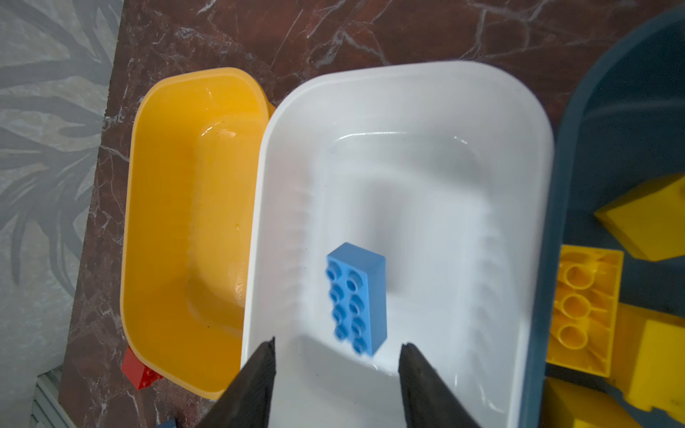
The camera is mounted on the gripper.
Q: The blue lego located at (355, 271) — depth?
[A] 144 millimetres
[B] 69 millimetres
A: A
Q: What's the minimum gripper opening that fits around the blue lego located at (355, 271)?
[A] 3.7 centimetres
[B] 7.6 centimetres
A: A
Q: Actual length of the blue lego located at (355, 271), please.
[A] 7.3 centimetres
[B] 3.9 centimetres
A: A
